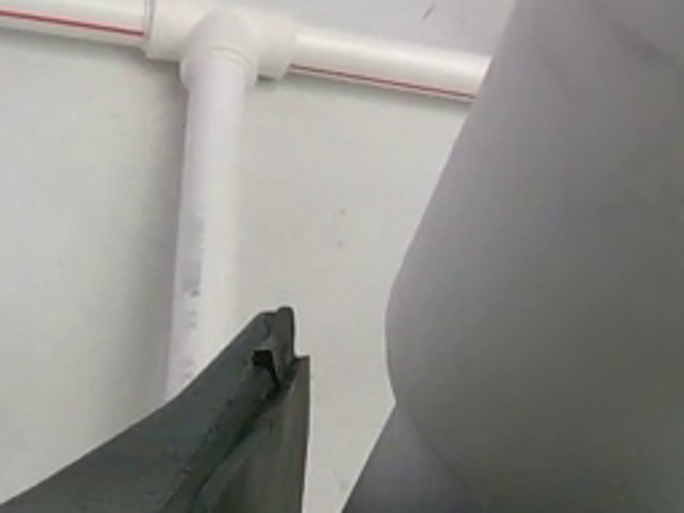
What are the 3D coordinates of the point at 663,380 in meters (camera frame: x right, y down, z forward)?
(0.021, 0.008, 0.068)

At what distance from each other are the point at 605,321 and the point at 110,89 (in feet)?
1.476

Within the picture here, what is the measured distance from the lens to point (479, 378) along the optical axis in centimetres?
7.9

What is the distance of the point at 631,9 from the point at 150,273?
0.407 metres

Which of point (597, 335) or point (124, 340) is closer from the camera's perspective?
point (597, 335)

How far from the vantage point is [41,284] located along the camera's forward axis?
0.438 metres

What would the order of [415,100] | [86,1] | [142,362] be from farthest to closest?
1. [415,100]
2. [86,1]
3. [142,362]

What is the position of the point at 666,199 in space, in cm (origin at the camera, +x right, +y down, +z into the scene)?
(1.9, -0.3, 6.1)

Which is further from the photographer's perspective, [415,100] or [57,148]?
[415,100]

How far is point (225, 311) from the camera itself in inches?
16.69

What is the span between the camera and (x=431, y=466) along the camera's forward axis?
9.1 centimetres

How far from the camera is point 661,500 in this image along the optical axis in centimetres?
7.7

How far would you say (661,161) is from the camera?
6.0cm

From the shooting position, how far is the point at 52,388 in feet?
1.376

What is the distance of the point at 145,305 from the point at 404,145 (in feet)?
0.509

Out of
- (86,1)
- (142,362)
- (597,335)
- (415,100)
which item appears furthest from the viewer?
(415,100)

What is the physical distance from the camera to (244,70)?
1.629 feet

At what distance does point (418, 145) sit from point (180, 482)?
44.4 cm

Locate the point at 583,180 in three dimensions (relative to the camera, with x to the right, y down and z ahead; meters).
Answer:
(0.015, -0.005, 0.065)

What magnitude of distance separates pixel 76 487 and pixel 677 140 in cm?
5.8

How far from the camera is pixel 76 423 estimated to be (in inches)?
16.34

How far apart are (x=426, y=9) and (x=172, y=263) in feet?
0.707

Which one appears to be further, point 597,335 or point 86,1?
point 86,1
